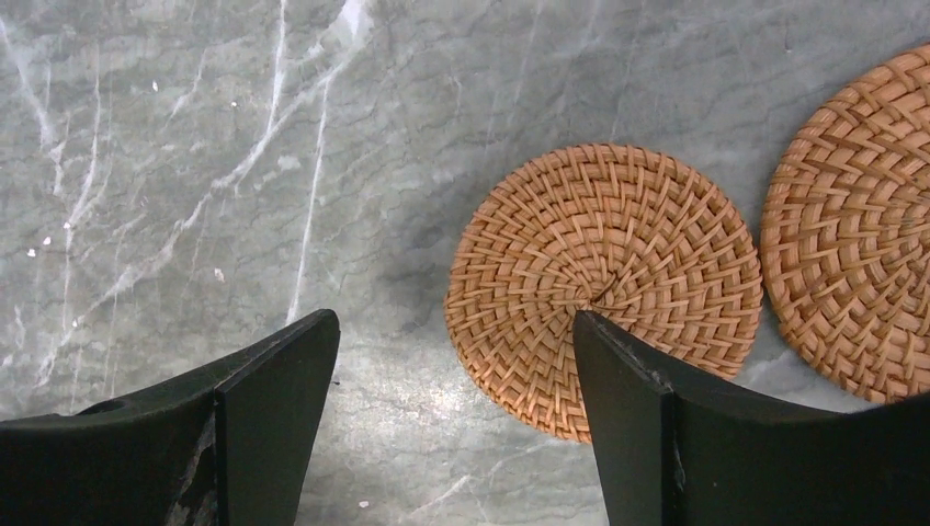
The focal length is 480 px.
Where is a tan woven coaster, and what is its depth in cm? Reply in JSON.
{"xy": [605, 232], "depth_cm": 15.0}
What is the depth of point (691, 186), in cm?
14.1
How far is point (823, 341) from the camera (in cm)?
14.1
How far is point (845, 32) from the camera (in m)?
0.133
